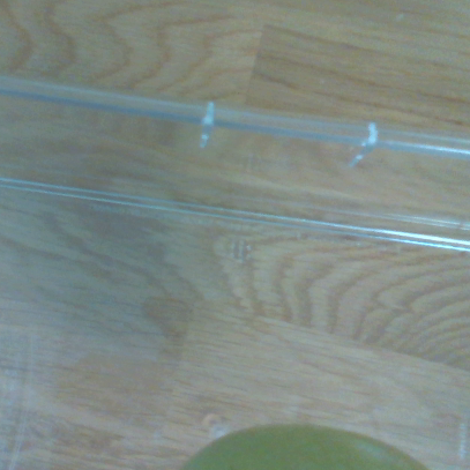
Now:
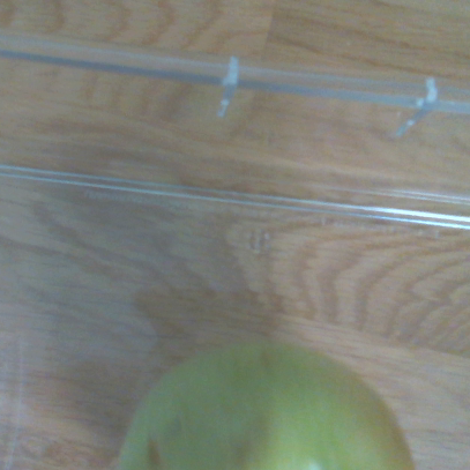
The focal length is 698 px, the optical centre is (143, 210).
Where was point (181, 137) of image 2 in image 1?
[175, 160]
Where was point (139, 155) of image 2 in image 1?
[138, 174]
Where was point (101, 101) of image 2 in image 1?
[105, 126]
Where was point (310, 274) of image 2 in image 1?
[286, 282]
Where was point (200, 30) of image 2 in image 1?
[193, 67]
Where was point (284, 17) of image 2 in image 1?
[267, 57]
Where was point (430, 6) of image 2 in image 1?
[395, 50]
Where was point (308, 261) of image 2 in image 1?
[285, 271]
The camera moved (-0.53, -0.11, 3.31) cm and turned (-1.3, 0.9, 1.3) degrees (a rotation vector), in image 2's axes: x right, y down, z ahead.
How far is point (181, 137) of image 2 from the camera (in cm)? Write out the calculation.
Same point in image 1: (175, 160)
Lens distortion: small
Without the rotation = (175, 160) rotated by (1.3, -0.9, -1.3) degrees = (163, 143)
Shift in x = 163 - 181 = -18 px
Pixels from centre = 163 - 143 = 20 px
Depth = (focal length * move right - pixels from centre * move ahead) / shift = (698 * (-0.53) - 20 * 3.31) / (-18) = (-369.94 - 66.2) / (-18) = -436.14 / (-18) = 24.2 cm
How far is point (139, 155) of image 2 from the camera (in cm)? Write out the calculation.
Same point in image 1: (138, 174)
Lens distortion: small
Without the rotation = (138, 174) rotated by (1.3, -0.9, -1.3) degrees = (126, 158)
Shift in x = 126 - 139 = -13 px
Pixels from centre = 126 - 143 = -17 px
Depth = (focal length * move right - pixels from centre * move ahead) / shift = (698 * (-0.53) - (-17) * 3.31) / (-13) = (-369.94 - (-56.27)) / (-13) = -313.67 / (-13) = 24.1 cm
